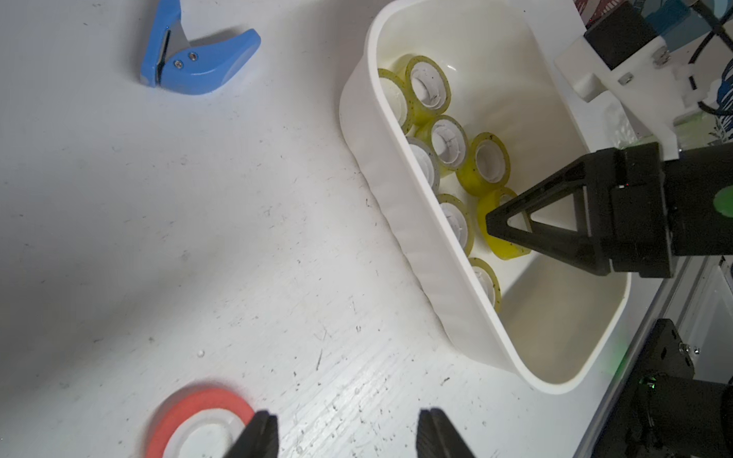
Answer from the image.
Checking the blue tape cutter at [207, 68] against the surface at [7, 390], the farther from the camera turns out to be the blue tape cutter at [207, 68].
The distance separating the red tape roll at [199, 451] and the surface at [488, 426] is roughly 203 millimetres.
As the crow flies, the blue tape cutter at [207, 68] to the surface at [7, 390] is 165 millimetres.
